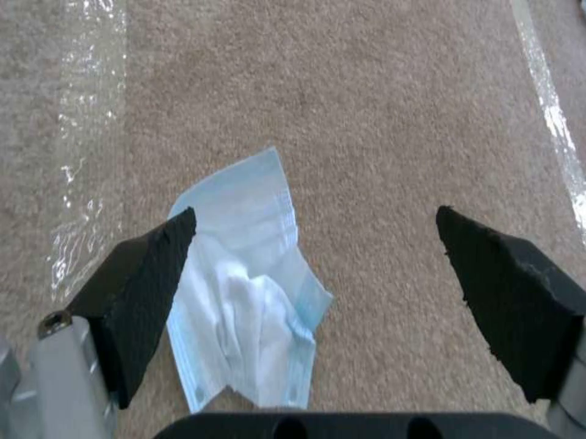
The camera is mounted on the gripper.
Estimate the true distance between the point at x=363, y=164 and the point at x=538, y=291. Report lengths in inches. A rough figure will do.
8 in
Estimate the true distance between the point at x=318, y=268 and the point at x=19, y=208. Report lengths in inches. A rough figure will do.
8 in
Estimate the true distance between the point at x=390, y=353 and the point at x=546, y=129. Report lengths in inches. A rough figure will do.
13 in
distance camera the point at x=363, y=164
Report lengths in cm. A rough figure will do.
27 cm
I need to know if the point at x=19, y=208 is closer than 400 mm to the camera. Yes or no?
yes
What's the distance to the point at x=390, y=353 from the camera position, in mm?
236 mm
